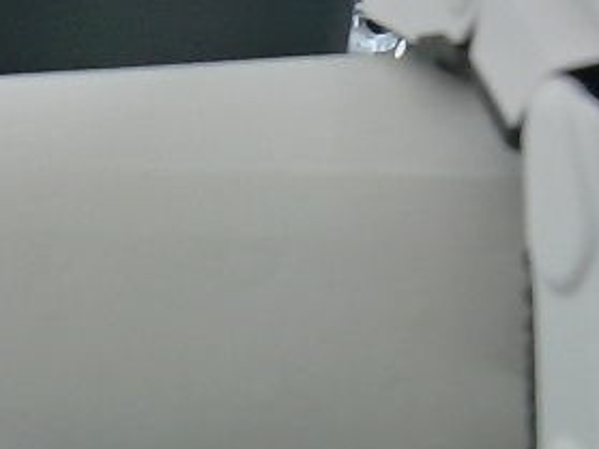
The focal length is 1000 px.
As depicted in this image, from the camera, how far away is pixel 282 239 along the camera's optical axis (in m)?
0.107

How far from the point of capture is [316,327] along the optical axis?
0.350ft

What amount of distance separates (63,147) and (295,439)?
4.3 cm

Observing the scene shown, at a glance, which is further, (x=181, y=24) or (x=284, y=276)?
(x=181, y=24)

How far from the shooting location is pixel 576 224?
7.7 centimetres

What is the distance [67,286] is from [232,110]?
27 mm

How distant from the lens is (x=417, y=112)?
108mm

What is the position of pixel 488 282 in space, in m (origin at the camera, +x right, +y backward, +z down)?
(0.019, -0.103, 0.006)

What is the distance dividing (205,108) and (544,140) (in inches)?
1.84

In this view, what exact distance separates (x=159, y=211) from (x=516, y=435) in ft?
0.151

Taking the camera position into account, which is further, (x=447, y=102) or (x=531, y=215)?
(x=447, y=102)

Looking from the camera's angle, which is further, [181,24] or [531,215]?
[181,24]

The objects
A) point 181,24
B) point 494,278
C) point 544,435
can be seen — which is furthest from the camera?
point 181,24

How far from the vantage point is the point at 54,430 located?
12.0 centimetres

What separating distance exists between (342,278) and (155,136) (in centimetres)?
2.7

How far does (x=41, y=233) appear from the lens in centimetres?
11.4

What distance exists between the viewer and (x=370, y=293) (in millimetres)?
105

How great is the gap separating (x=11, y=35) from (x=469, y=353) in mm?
636

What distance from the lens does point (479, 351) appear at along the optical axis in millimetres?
104

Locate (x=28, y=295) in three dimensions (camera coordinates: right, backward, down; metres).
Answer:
(-0.031, -0.114, 0.008)

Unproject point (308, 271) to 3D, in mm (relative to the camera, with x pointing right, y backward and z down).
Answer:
(1, -106, 5)

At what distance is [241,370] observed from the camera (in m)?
0.110

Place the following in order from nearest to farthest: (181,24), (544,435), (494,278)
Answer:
(544,435), (494,278), (181,24)
